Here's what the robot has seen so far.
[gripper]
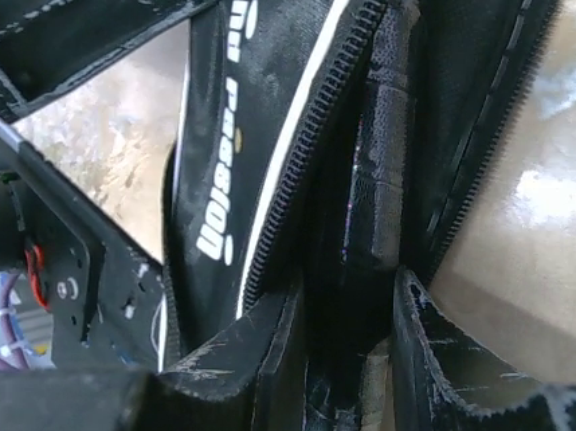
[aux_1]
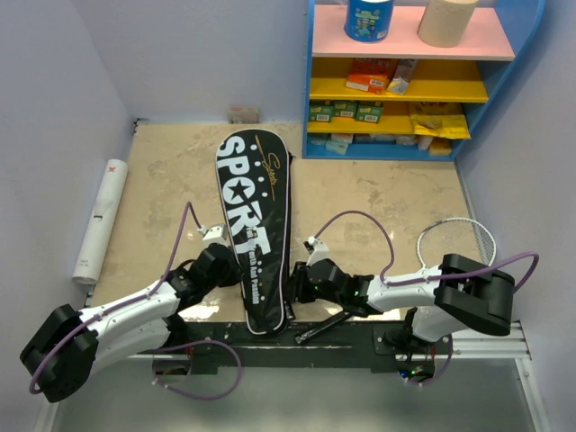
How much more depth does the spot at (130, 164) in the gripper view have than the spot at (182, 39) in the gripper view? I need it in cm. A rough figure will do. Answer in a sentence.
Behind the spot at (182, 39) in the gripper view, at a greater camera distance, sits the spot at (130, 164) in the gripper view, by 5cm.
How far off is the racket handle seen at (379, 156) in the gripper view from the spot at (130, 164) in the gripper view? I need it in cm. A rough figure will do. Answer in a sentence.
The distance from the spot at (130, 164) in the gripper view to the racket handle seen at (379, 156) in the gripper view is 19cm.
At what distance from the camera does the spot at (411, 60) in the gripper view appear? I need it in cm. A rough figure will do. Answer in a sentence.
The spot at (411, 60) in the gripper view is at a depth of 13cm.
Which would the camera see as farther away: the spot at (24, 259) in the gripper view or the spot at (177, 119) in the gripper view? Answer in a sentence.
Checking the spot at (24, 259) in the gripper view against the spot at (177, 119) in the gripper view, the farther from the camera turns out to be the spot at (24, 259) in the gripper view.
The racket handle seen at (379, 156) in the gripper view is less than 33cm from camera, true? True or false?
true
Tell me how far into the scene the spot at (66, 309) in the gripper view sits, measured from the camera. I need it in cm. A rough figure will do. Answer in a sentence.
The estimated depth of the spot at (66, 309) in the gripper view from the camera is 34cm.
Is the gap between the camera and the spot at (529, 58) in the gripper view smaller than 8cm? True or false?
false
